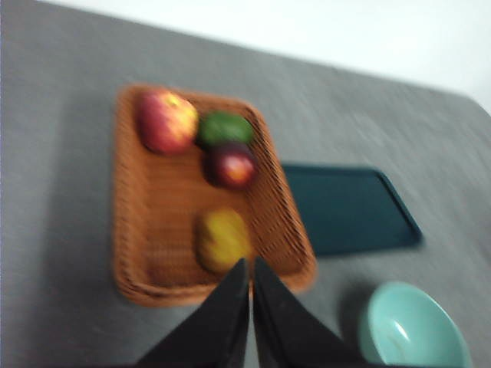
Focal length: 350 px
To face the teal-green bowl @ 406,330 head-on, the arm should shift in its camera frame down.
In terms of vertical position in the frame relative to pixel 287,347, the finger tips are further up.
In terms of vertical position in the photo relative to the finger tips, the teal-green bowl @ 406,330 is further down.
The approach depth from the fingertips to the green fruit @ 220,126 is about 14 inches.
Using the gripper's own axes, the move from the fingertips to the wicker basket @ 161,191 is 4 inches to the left, 3 inches down and 11 inches forward.
